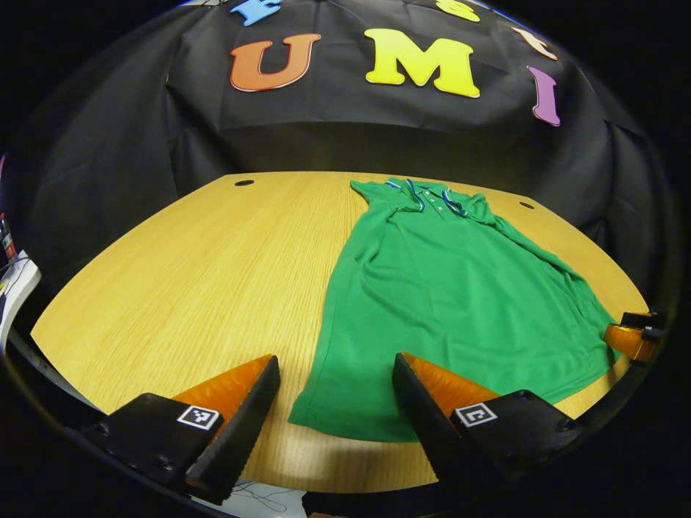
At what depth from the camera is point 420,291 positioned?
221 mm

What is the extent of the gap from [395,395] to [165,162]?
3.107ft

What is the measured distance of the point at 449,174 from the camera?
0.636m

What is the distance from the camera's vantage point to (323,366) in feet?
0.503

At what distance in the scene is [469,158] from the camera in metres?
0.599

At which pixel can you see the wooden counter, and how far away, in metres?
(201, 274), 0.233 metres

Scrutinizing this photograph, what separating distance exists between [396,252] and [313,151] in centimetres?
51.4

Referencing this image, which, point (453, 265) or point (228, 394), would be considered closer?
point (228, 394)

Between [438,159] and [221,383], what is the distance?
747 mm

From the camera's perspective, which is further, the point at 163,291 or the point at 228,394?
the point at 163,291

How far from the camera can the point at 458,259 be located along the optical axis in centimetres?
26.4

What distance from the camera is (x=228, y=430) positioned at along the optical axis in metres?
0.059

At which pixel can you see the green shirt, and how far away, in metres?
(450, 289), 0.223 metres

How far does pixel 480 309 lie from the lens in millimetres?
199

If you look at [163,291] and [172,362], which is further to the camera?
[163,291]

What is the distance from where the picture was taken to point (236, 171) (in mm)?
666

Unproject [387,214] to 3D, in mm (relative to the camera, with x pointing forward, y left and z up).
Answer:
(352, -65, 78)

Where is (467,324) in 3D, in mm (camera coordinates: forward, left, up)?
(185, -111, -66)

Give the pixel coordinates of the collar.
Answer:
(427, 196)

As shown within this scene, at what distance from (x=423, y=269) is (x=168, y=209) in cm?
51.7
